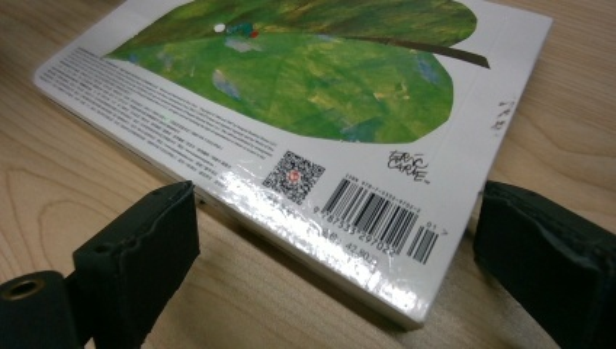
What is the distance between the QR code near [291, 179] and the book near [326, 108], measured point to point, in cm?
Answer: My estimate is 3.2 centimetres.
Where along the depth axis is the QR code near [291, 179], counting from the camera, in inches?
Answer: 3.6 inches, roughly.
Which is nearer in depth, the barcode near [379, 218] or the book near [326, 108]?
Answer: Going with the barcode.
